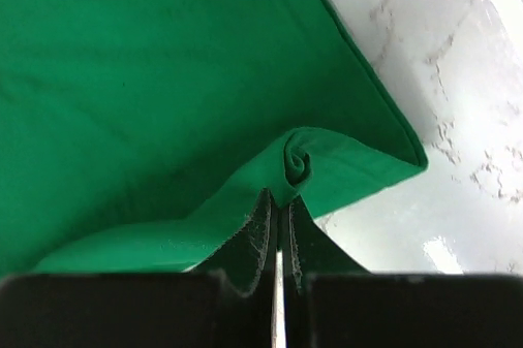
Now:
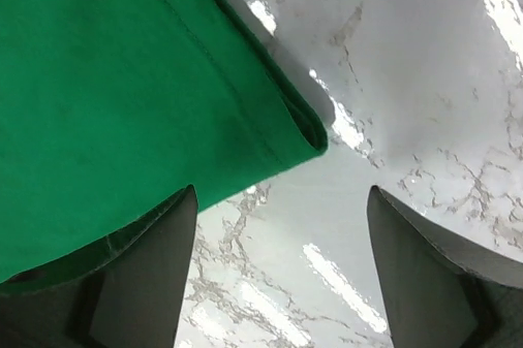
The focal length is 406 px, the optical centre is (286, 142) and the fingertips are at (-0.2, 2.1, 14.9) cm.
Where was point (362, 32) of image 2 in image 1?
[451, 54]
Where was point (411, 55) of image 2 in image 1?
[489, 72]
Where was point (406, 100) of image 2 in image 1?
[482, 107]
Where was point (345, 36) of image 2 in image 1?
[438, 57]
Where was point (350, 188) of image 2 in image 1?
[429, 180]
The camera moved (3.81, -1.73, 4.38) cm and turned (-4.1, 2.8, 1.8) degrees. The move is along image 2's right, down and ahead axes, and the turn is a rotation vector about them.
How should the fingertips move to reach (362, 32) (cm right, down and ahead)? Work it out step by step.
In image 1: (451, 54)
Lens distortion: small
Without the rotation = (451, 54) rotated by (4.1, -2.8, -1.8) degrees = (428, 20)
Disparity in x = 428 - 362 = 66 px
Pixels from centre = 428 - 286 = 142 px
Depth = (focal length * move right - pixels from centre * move ahead) / disparity = (406 * 3.81 - 142 * 4.38) / 66 = (1546.86 - 621.96) / 66 = 924.9 / 66 = 14.0 cm
Right of the camera = (x - centre x) * depth / focal length = (362 - 286) * 14.0 / 406 = 2.6 cm
Down from the camera = (y - centre y) * depth / focal length = (32 - 142) * 14.0 / 406 = -3.8 cm
From the fingertips = (right, down, depth) - fingertips = (2.6, -3.8, 14.0) - (-0.2, 2.1, 14.9) = (2.8, -5.9, -0.9) cm
Is that point where the fingertips would close? no
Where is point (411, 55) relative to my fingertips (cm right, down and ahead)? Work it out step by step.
In image 1: (489, 72)
Lens distortion: small
Without the rotation = (489, 72) rotated by (4.1, -2.8, -1.8) degrees = (465, 38)
Disparity in x = 465 - 411 = 54 px
Pixels from centre = 465 - 286 = 179 px
Depth = (focal length * move right - pixels from centre * move ahead) / disparity = (406 * 3.81 - 179 * 4.38) / 54 = (1546.86 - 784.02) / 54 = 762.84 / 54 = 14.1 cm
Right of the camera = (x - centre x) * depth / focal length = (411 - 286) * 14.1 / 406 = 4.3 cm
Down from the camera = (y - centre y) * depth / focal length = (55 - 142) * 14.1 / 406 = -3.0 cm
From the fingertips = (right, down, depth) - fingertips = (4.3, -3.0, 14.1) - (-0.2, 2.1, 14.9) = (4.5, -5.1, -0.8) cm
Is that point where the fingertips would close? no
